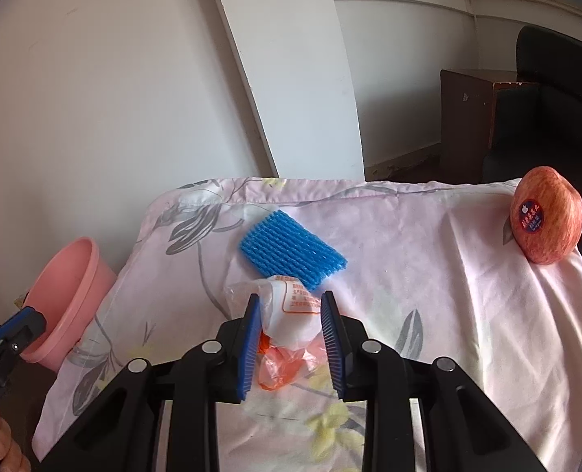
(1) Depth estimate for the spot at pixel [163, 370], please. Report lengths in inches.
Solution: 2.7 in
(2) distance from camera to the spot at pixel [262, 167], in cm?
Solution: 76.9 cm
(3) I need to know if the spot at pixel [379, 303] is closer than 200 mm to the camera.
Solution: yes
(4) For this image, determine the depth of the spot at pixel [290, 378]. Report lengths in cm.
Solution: 13.4 cm
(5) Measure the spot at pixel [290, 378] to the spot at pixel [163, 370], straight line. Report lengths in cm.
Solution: 8.8 cm
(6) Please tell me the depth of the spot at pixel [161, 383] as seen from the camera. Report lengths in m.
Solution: 0.061 m
